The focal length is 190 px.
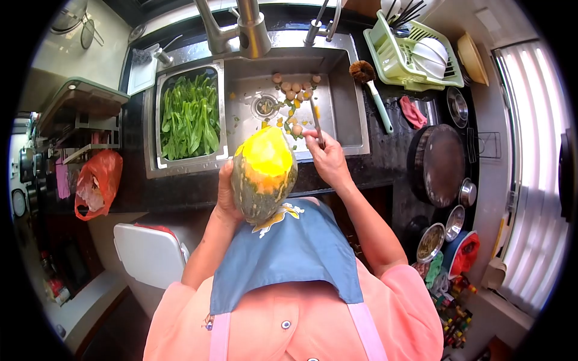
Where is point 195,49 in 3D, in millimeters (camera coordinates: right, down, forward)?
(-329, -428, 452)

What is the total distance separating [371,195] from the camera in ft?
2.464

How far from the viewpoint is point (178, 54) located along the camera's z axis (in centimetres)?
44.8

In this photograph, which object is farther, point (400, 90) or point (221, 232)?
point (400, 90)

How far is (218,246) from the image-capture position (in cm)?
34.7

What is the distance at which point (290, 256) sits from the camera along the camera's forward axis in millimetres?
216

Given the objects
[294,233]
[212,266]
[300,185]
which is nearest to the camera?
[294,233]

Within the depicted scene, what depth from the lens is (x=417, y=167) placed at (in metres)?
0.575

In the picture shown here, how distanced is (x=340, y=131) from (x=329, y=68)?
0.282 meters

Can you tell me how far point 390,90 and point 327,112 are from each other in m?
0.295

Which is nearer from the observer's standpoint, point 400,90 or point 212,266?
point 212,266

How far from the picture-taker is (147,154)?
0.473 metres

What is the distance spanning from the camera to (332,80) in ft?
2.383

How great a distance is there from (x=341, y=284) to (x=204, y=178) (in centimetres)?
46.8

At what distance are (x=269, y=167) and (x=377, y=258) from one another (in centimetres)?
30.0

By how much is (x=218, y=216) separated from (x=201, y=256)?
0.098m

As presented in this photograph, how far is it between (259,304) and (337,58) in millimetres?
758

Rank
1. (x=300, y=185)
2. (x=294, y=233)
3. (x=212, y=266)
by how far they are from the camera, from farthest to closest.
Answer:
(x=300, y=185) > (x=212, y=266) > (x=294, y=233)

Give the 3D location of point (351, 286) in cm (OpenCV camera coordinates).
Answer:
(8.0, 15.0, 20.8)

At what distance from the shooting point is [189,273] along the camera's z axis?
31.1 cm

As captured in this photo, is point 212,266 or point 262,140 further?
point 212,266

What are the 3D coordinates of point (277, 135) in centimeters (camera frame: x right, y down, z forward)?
(-2.5, -6.8, 30.5)

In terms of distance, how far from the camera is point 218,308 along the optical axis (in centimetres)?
17.7
